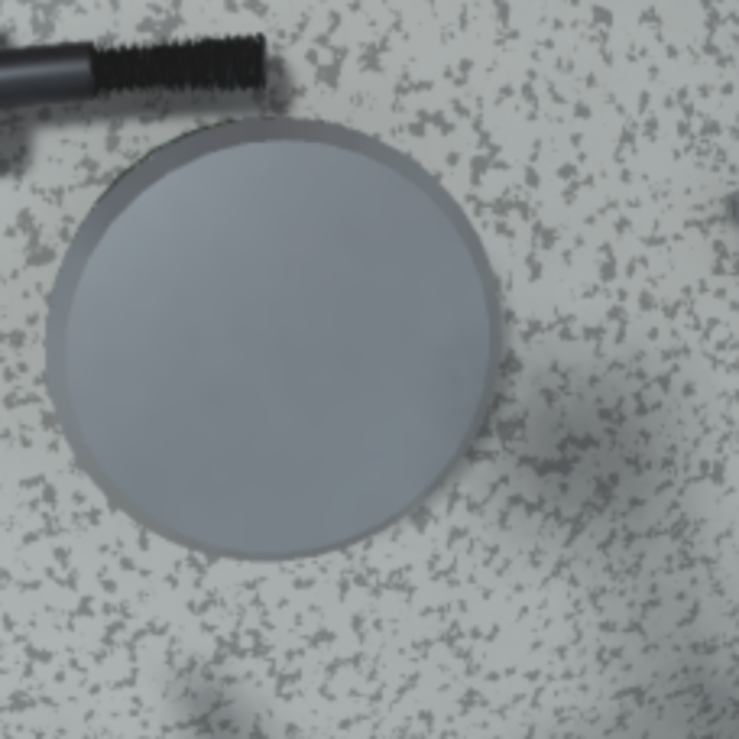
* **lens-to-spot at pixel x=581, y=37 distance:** 19.8 cm.
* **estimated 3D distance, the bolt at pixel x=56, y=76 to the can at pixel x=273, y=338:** 6.2 cm.
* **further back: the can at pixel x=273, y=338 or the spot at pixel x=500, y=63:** The spot at pixel x=500, y=63.
